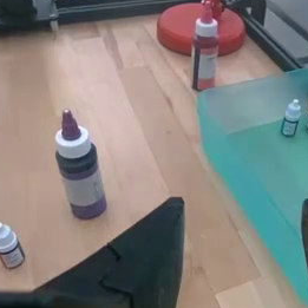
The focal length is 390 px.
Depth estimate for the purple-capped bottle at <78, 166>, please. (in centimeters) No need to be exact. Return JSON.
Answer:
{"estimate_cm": 33}
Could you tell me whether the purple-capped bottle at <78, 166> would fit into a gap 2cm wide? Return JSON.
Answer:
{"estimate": false}
